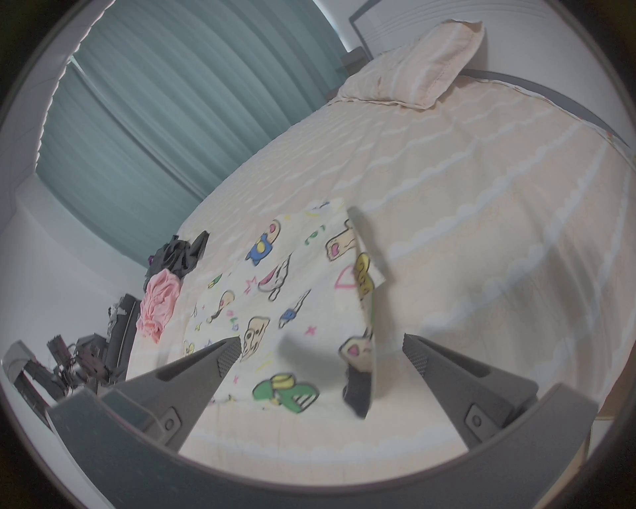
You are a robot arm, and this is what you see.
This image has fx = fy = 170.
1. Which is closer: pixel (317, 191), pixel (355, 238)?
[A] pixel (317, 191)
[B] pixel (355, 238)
[B]
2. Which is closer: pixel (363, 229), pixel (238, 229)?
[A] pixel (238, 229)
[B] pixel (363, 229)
[B]
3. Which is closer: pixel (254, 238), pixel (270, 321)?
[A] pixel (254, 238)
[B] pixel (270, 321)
[B]
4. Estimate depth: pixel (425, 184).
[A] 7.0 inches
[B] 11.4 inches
[A]
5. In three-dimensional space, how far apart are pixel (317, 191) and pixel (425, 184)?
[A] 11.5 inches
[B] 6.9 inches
[B]
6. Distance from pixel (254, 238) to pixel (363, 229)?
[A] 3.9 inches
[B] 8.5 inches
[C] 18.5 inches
[B]
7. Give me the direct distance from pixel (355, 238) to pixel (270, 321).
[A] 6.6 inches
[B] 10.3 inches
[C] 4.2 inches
[C]
